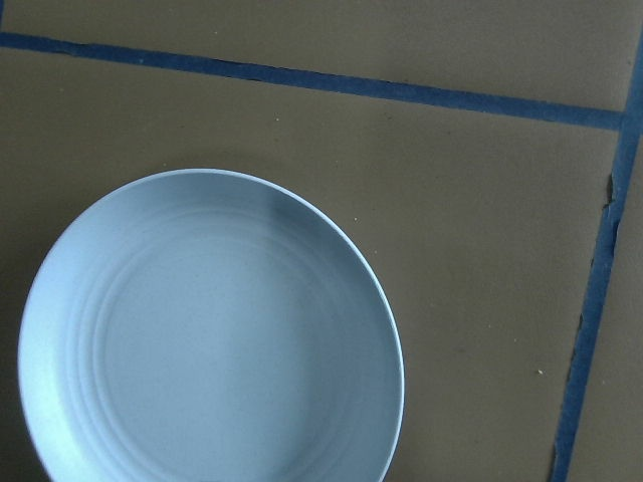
- How much distance separates the camera from the surface at (151, 266), in cm?
- 27.6cm
- Guess how far the surface at (508, 136) is from the lens. Use cm.
- 25.4cm
- Camera distance of the surface at (451, 82), in cm?
- 25.9cm
- Give me the depth of the surface at (91, 176). Use cm.
- 29.4cm
